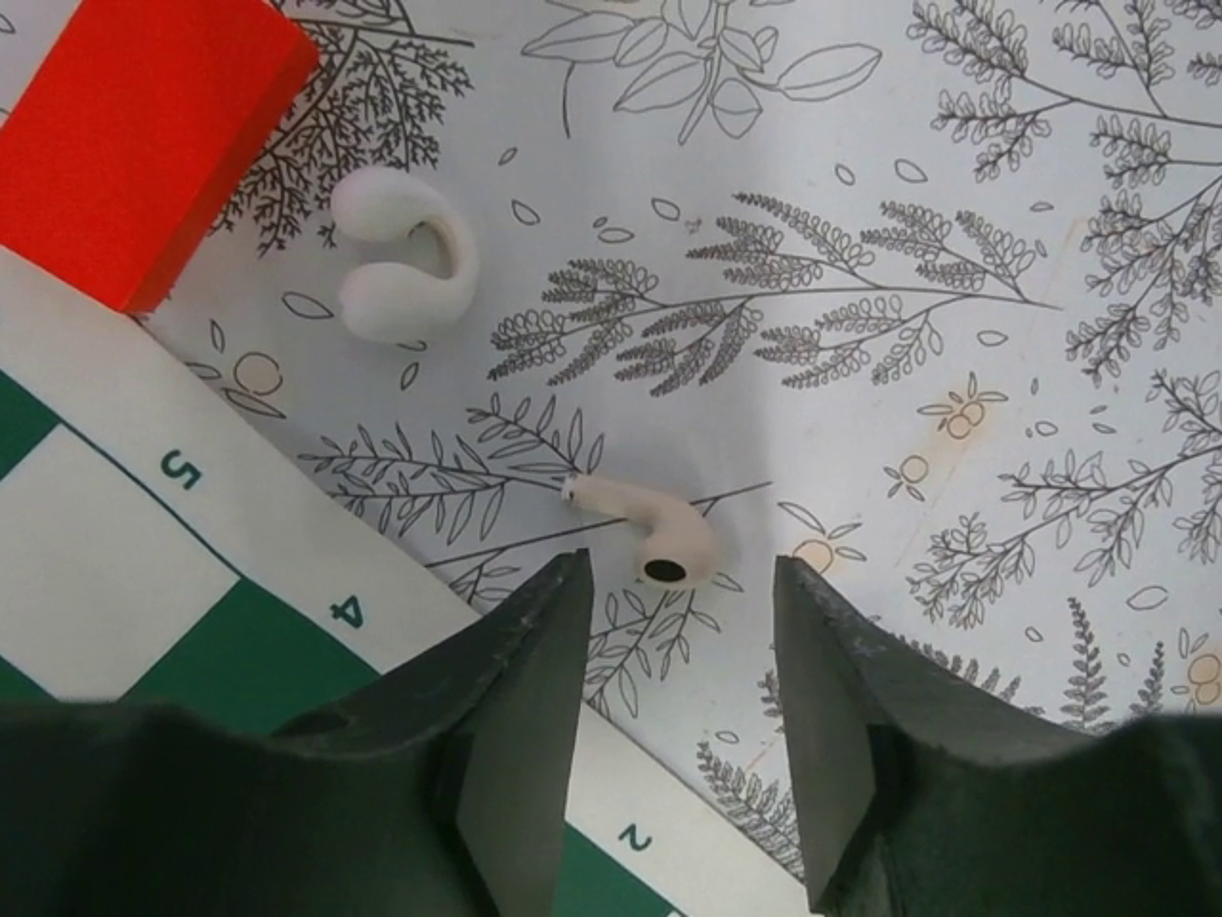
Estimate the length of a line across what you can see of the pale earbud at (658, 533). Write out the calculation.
True span ≈ 2.8 cm
Edges: (608, 480), (704, 581)
Apparent span = sqrt((704 - 608)^2 + (581 - 480)^2) = 139 px
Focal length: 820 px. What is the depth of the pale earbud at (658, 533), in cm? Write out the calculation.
Depth = focal length * true span / apparent span = 820 * 2.8 / 139 = 16.5 cm
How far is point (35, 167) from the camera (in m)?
0.114
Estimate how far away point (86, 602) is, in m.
0.138
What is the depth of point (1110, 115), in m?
0.161
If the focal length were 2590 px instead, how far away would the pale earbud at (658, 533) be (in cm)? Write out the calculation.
Depth = focal length * true span / apparent span = 2590 * 2.8 / 139 = 52.2 cm
